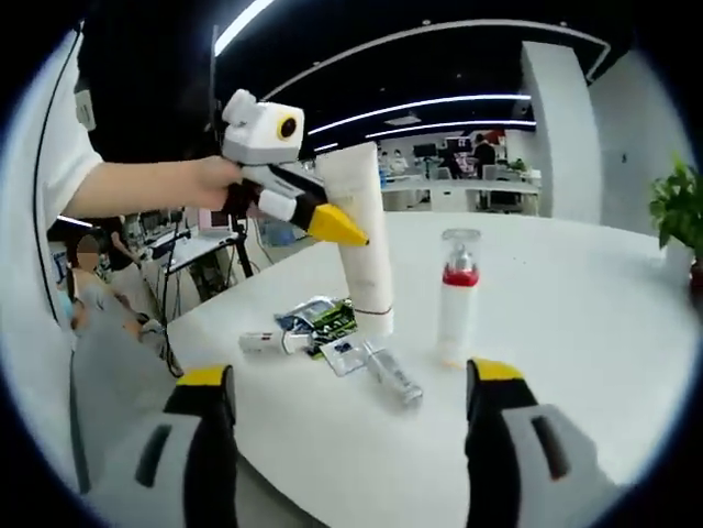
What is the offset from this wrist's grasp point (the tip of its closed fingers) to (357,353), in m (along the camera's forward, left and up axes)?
(0.175, 0.000, -0.071)

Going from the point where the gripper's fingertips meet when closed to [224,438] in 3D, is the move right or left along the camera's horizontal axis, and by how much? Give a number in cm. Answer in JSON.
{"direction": "left", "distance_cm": 5.9}

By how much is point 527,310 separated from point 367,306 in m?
0.298

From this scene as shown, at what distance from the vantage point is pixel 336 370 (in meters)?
0.281

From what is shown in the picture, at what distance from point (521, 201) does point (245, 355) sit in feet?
10.792

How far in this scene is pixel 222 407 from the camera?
0.067m

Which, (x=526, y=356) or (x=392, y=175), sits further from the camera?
(x=392, y=175)

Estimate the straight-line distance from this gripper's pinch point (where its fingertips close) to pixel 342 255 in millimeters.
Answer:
107

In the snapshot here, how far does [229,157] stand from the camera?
0.196 metres

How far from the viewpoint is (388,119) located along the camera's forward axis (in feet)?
15.820

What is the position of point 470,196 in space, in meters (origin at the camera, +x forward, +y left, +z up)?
(2.254, -1.358, 0.742)

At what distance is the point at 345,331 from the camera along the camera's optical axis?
0.355 m

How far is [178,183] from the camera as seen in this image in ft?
0.632

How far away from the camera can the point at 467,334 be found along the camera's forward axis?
0.739ft

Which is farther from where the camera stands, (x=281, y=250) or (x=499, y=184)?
(x=281, y=250)

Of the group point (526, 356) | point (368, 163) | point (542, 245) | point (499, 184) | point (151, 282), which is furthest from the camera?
point (499, 184)

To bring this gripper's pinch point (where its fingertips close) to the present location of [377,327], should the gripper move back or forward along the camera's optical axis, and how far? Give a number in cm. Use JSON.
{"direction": "forward", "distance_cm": 10.0}

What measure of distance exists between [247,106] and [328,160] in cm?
9.9

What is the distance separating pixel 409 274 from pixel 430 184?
95.77 inches

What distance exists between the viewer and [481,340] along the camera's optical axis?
0.276m

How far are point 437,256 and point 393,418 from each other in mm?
457

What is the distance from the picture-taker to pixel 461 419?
0.176m

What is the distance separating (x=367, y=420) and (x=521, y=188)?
2.579 metres

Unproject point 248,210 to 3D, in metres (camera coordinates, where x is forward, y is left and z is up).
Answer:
(0.242, 0.115, 0.059)

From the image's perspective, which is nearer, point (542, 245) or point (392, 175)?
point (542, 245)

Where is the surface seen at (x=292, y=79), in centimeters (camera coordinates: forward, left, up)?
(254.9, 83.9, 271.1)

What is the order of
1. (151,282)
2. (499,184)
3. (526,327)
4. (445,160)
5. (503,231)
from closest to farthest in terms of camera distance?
(526,327) < (503,231) < (151,282) < (499,184) < (445,160)
